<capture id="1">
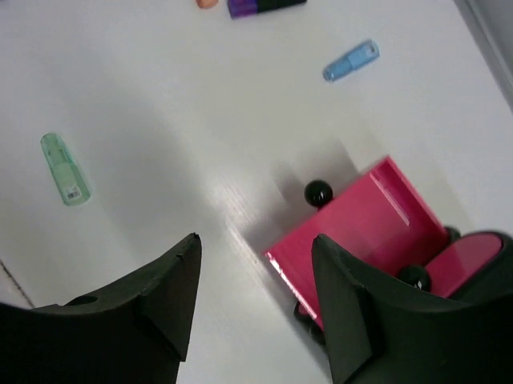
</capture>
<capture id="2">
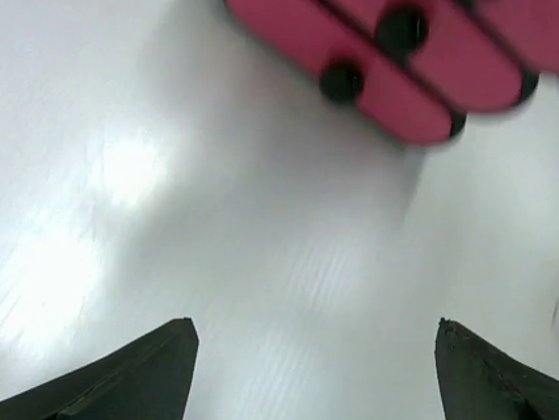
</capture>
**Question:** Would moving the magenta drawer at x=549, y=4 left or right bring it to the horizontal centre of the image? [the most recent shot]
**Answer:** Left

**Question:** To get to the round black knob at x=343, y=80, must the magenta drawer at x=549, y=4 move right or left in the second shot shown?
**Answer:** Left

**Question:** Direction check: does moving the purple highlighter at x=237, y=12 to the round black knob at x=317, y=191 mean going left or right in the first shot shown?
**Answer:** Right

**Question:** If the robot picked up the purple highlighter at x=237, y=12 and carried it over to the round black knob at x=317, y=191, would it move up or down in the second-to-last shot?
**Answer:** Down

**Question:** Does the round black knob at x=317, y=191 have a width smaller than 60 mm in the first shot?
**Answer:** Yes

